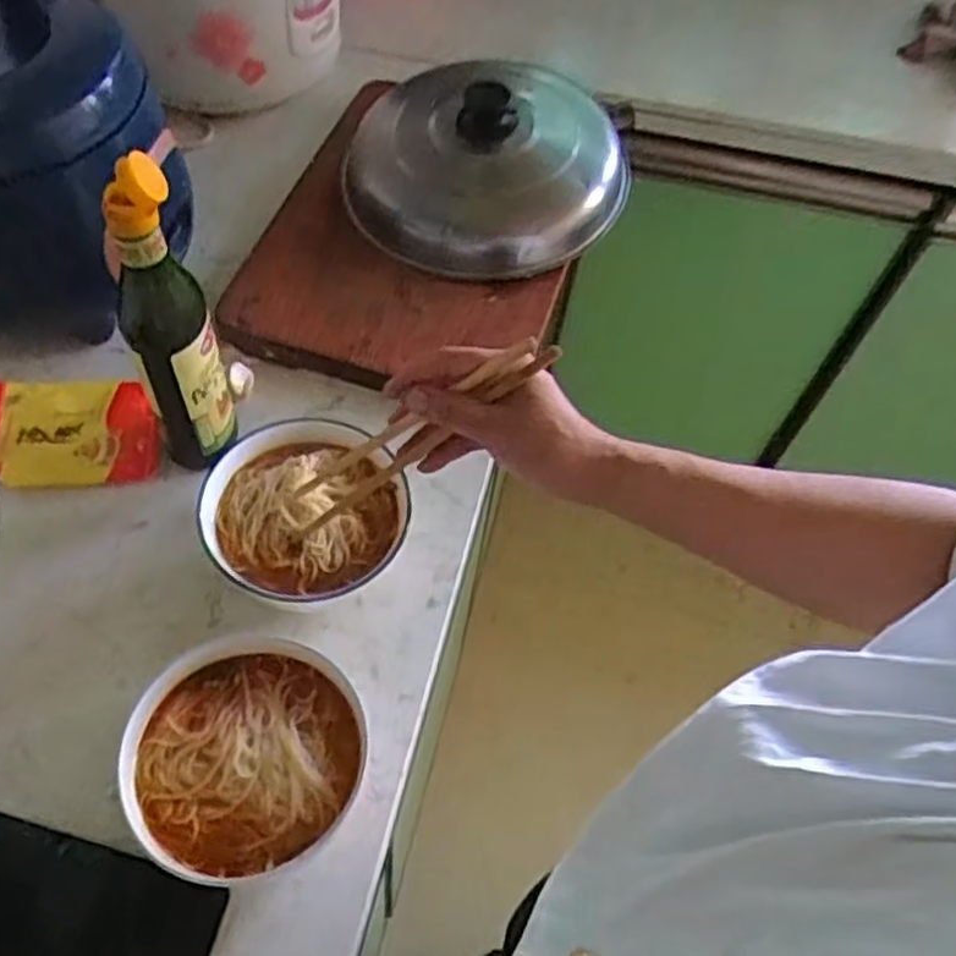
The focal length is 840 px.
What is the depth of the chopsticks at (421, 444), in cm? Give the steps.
Endpoints: (292, 537), (554, 345)
Real size ≈ 20.2 cm
Apparent size = √((554 − 292)² + (537 − 345)²) = 325 px
Depth = focal length × real size / apparent size = 840 × 20.2 / 325 = 52.2 cm
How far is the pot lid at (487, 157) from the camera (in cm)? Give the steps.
Endpoints: (341, 173), (632, 173)
Real size ≈ 27.1 cm
Apparent size = 632 − 341 = 291 px
Depth = focal length × real size / apparent size = 840 × 27.1 / 291 = 78.2 cm
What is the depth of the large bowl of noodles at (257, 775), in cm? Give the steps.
Endpoints: (243, 634), (241, 885)
Real size ≈ 15.9 cm
Apparent size = √((243 − 241)² + (885 − 634)²) = 251 px
Depth = focal length × real size / apparent size = 840 × 15.9 / 251 = 53.2 cm
